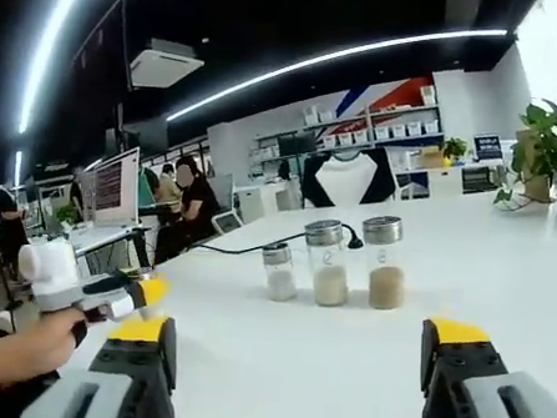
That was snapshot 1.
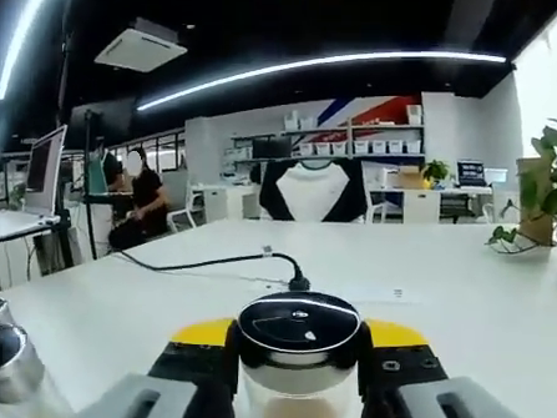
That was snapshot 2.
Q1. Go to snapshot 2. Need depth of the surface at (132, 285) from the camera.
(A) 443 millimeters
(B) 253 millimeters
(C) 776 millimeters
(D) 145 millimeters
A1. A

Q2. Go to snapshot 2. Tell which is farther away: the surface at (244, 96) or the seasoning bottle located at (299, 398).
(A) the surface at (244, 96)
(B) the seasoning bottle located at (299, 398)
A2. A

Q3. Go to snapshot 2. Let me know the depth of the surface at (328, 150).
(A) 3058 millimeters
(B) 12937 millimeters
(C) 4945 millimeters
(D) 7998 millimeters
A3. C

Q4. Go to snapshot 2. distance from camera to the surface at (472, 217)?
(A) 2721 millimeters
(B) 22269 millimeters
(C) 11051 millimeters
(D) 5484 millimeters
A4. A

